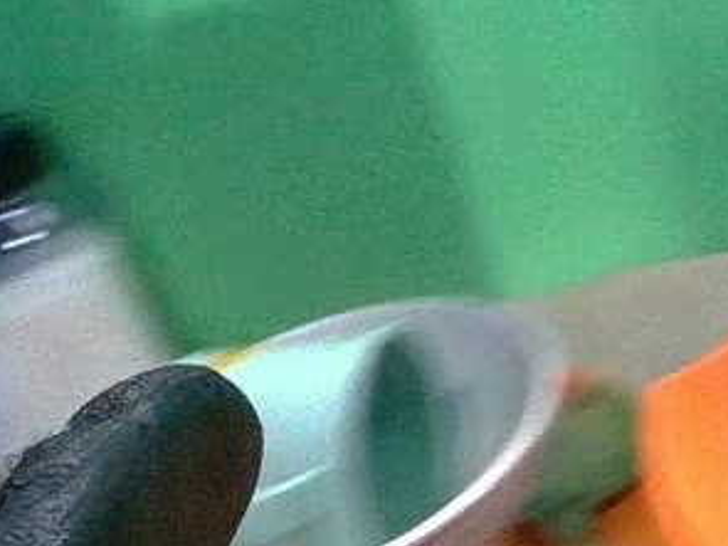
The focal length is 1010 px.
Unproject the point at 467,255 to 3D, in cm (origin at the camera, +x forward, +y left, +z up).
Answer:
(48.8, -5.1, 0.8)

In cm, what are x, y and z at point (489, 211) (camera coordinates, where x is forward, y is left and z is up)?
(47.7, -6.0, 2.8)

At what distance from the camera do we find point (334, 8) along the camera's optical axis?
45.3 cm

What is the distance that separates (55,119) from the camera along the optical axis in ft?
1.651

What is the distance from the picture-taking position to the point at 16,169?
0.461 m

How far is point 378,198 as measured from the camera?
0.486 meters

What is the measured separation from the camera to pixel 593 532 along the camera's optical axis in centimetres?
29.1

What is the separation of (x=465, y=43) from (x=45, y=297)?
0.714ft

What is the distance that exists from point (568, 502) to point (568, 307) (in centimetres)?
17.9

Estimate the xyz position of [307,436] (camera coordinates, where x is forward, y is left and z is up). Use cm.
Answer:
(26.6, 1.4, -4.3)

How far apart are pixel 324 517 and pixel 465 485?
0.061m

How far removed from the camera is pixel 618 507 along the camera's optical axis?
301 millimetres

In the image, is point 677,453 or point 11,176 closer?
point 677,453

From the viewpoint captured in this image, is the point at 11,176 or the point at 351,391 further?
the point at 11,176

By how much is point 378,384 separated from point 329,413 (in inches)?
1.10

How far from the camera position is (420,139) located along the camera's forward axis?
46.9 cm

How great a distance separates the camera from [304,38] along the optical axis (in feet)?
1.514

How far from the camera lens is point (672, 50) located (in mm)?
427

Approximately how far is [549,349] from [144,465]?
227 mm

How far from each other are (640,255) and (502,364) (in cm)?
17.9
